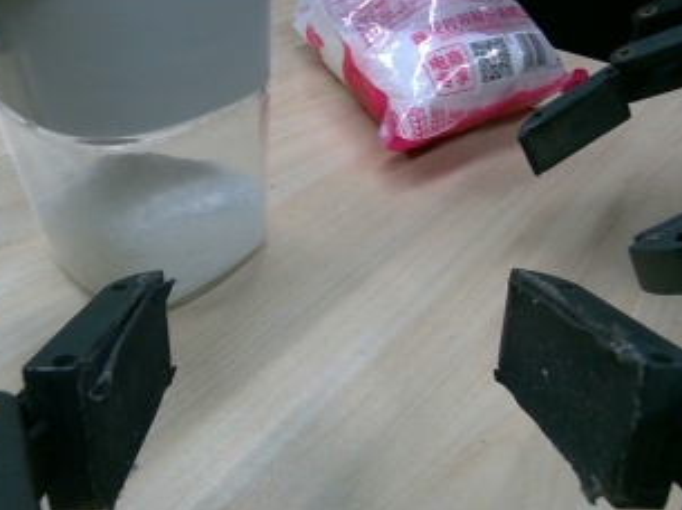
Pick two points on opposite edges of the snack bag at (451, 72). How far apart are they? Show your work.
Physical size ~ 12.8 cm
Edges: (334, 72), (566, 72)
Size in pixels = 566 - 334 = 232 px
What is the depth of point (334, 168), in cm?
24.3
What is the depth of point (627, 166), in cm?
26.5
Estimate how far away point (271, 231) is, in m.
0.202
